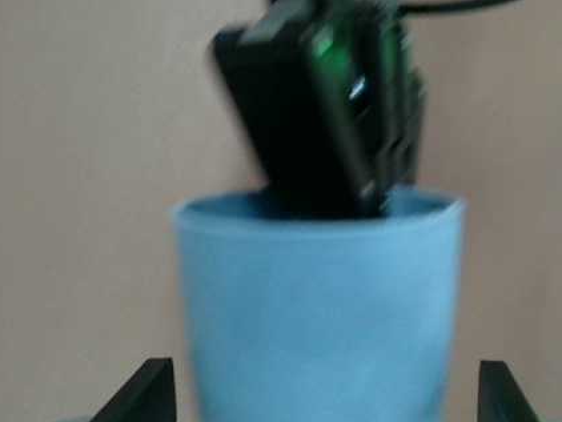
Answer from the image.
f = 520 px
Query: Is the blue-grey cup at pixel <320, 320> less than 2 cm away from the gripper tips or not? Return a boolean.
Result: False
